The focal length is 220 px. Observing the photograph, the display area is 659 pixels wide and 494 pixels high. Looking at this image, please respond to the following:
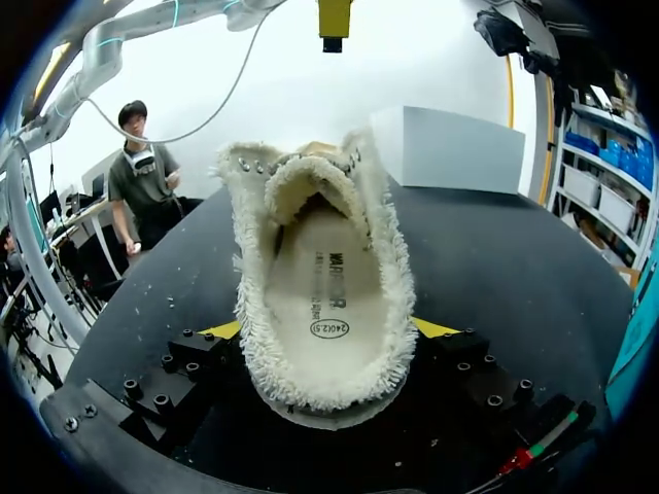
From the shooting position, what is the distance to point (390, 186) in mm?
353

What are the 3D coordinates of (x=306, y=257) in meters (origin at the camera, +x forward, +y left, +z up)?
(0.133, 0.016, -0.008)

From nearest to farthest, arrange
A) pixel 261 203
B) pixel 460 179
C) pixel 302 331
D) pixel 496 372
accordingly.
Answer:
1. pixel 496 372
2. pixel 302 331
3. pixel 261 203
4. pixel 460 179

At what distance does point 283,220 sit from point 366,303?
7.6 cm

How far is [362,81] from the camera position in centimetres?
116.4

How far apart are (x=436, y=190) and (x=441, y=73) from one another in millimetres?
1532

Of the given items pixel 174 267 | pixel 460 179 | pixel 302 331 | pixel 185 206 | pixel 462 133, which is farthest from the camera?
pixel 185 206

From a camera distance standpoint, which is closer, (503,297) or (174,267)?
(503,297)

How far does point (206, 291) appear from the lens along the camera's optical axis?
14.7cm

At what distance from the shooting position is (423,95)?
119.3 cm

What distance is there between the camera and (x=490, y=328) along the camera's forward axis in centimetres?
10.3

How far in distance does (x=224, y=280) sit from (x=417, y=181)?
33.2 centimetres

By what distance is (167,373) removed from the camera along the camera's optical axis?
50 millimetres

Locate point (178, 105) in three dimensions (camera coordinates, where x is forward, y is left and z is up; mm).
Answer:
(1077, 1149, 1046)

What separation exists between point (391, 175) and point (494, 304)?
13.70 inches

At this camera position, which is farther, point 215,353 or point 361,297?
point 361,297

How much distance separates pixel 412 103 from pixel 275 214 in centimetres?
159.9

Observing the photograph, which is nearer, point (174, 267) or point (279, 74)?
point (174, 267)

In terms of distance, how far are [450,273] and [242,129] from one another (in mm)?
1574

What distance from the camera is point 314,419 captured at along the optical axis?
61 millimetres

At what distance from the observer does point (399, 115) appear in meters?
0.31

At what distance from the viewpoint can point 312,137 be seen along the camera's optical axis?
136.0 centimetres

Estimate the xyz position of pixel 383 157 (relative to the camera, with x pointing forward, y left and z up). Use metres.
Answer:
(0.474, -0.122, 0.204)
